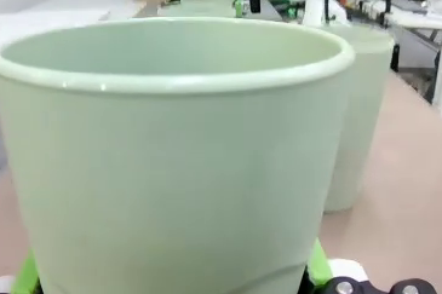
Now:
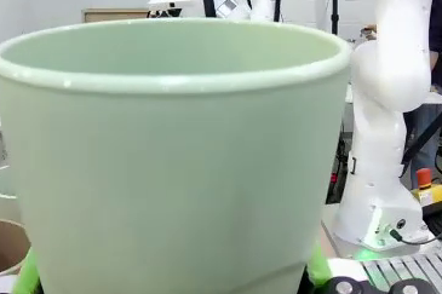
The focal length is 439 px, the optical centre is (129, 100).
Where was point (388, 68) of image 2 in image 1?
out of view
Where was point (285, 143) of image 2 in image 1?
on the gripper
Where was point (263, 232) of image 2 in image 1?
on the gripper
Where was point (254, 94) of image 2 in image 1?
on the gripper
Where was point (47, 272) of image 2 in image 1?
on the gripper
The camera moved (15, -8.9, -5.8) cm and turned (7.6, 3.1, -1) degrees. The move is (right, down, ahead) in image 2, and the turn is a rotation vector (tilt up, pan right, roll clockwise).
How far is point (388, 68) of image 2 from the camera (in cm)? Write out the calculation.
Same point in image 1: out of view, so can't triangulate
Estimated depth ≈ 67.6 cm
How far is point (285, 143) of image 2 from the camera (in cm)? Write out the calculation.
Same point in image 1: it moves with the camera, so can't triangulate
Estimated depth ≈ 6.7 cm
